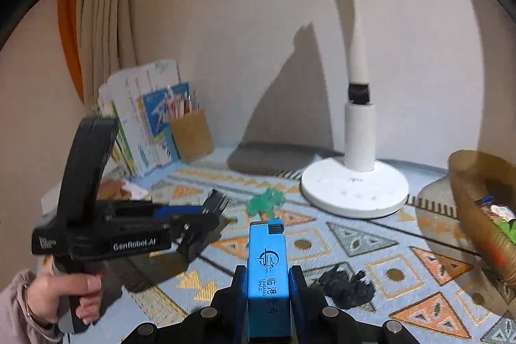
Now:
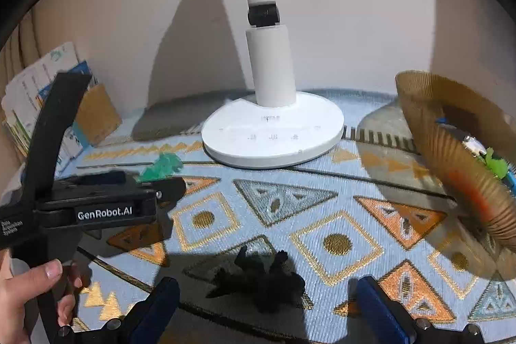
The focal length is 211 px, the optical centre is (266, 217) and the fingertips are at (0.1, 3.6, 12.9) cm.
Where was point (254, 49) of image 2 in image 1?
[349, 122]
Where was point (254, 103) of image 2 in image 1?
[342, 164]
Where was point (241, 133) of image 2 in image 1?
[334, 187]
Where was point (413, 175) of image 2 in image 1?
[453, 236]
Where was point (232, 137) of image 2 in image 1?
[327, 189]
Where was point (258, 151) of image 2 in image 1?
[346, 203]
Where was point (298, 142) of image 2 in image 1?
[375, 202]
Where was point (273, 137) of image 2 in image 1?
[358, 196]
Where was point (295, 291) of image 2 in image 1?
[366, 300]
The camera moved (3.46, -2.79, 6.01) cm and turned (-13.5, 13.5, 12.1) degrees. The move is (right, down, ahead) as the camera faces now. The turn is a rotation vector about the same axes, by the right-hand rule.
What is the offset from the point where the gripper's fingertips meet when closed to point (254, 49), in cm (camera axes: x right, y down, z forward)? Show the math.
Same point in image 1: (349, 122)
Lens distortion: too large to triangulate
Depth by eye ~ 16.9 cm
Right of the camera ~ -1.3 cm
Down from the camera ~ -17.6 cm
Offset = (right, down, depth) - fingertips = (-1.3, -17.6, 16.9) - (0.1, 3.6, 12.9) = (-1.4, -21.2, 4.0) cm
Is that point where the fingertips would close? no
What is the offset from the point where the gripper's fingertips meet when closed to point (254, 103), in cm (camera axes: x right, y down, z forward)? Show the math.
Same point in image 1: (342, 164)
Lens distortion: too large to triangulate
Depth by eye ~ 23.8 cm
Right of the camera ~ -1.5 cm
Down from the camera ~ -14.5 cm
Offset = (right, down, depth) - fingertips = (-1.5, -14.5, 23.8) - (0.1, 3.6, 12.9) = (-1.6, -18.1, 10.9) cm
Is that point where the fingertips would close? no
